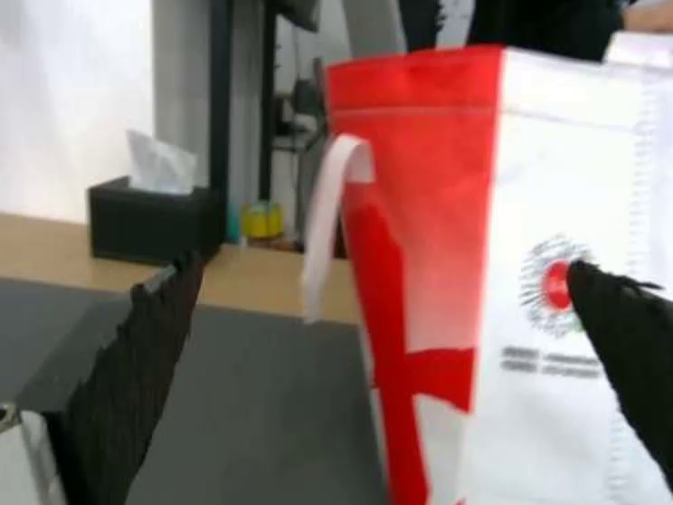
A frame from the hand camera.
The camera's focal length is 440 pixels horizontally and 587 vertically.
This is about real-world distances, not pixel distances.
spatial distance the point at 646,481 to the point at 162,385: 29 centimetres
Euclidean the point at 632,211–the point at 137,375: 26 centimetres
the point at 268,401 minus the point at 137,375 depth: 40 centimetres
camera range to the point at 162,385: 11 centimetres
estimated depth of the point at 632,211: 24 centimetres
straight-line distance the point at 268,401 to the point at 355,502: 15 centimetres
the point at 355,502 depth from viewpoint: 39 centimetres
